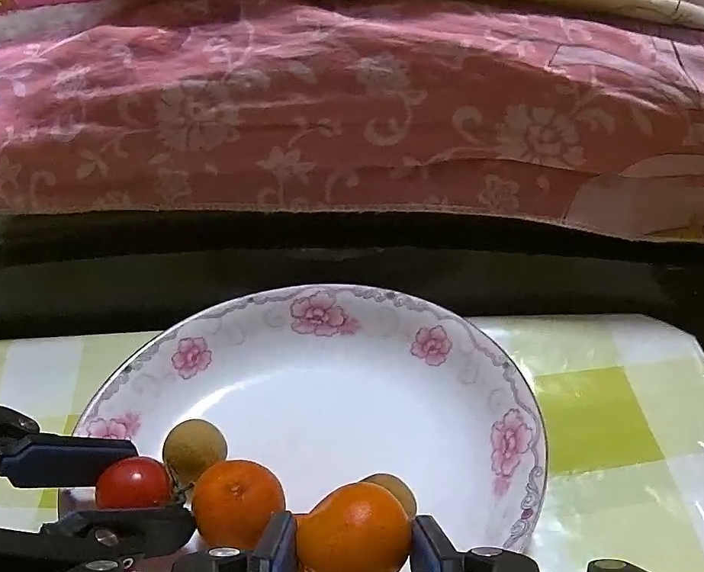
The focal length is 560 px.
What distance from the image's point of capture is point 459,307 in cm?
28.6

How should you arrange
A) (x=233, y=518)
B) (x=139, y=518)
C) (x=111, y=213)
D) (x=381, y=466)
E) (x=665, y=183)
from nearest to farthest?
(x=139, y=518)
(x=233, y=518)
(x=381, y=466)
(x=665, y=183)
(x=111, y=213)

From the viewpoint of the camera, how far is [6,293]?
29.7 cm

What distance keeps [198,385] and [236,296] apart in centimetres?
5.8

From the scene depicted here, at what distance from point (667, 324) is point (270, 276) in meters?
0.212

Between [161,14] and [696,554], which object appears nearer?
[696,554]

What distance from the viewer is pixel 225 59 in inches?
10.11

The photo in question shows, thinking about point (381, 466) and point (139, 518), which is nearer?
point (139, 518)

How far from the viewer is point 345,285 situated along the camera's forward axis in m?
0.268

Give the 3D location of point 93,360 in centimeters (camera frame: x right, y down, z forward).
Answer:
(-13.9, 3.6, 27.9)

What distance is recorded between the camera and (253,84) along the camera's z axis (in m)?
0.255

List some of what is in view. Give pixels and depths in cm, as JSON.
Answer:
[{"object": "tangerine", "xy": [354, 541], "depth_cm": 12.1}, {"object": "pink floral quilt", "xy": [356, 106], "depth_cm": 25.6}]

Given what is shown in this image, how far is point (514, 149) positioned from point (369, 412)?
5.50 inches

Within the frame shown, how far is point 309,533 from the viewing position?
0.411 ft

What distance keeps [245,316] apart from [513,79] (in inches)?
6.63

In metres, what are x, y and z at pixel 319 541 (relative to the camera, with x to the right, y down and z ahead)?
(-0.008, 0.059, 0.122)

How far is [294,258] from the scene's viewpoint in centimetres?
27.7

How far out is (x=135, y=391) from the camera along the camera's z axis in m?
0.232
